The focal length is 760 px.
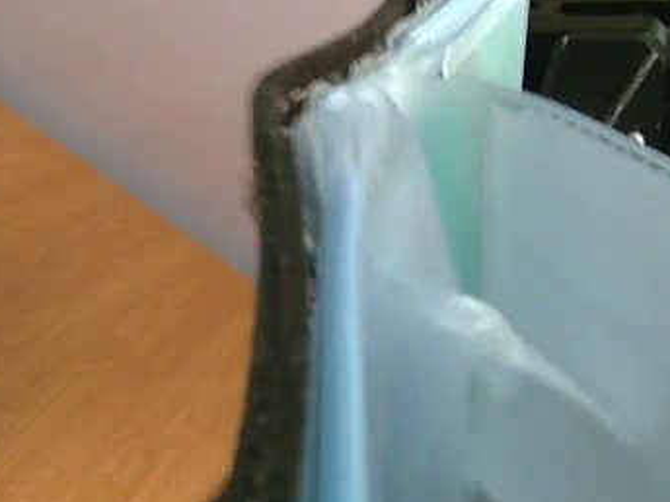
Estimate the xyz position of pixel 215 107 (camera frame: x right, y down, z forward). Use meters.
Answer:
(-0.135, -0.161, 0.858)

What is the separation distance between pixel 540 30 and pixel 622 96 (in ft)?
0.085

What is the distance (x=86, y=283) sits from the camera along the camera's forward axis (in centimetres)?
70.3

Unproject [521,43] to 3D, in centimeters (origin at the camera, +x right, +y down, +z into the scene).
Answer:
(3.2, -3.6, 13.0)

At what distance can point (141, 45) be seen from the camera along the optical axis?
863 mm

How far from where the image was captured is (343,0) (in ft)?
2.596

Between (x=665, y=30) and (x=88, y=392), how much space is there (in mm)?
522

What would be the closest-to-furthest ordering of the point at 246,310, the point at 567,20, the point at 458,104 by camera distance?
1. the point at 458,104
2. the point at 567,20
3. the point at 246,310

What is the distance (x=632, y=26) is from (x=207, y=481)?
503 millimetres

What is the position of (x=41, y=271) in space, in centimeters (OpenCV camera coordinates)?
(-26.2, 1.8, 68.2)

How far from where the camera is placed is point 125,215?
0.840 m

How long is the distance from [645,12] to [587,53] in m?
0.030

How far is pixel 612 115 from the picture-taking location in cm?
15.5

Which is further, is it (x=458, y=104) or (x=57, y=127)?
(x=57, y=127)

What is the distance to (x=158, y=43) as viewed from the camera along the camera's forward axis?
85.6 cm

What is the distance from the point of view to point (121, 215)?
835 millimetres

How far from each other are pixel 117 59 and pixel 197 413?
447mm

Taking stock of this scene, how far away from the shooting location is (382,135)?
79 mm

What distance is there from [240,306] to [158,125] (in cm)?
23.7

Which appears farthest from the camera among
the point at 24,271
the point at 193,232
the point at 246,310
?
the point at 193,232

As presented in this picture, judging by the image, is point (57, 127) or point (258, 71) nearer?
point (258, 71)

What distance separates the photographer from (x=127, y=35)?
2.836ft

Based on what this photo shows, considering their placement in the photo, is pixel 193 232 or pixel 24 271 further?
pixel 193 232
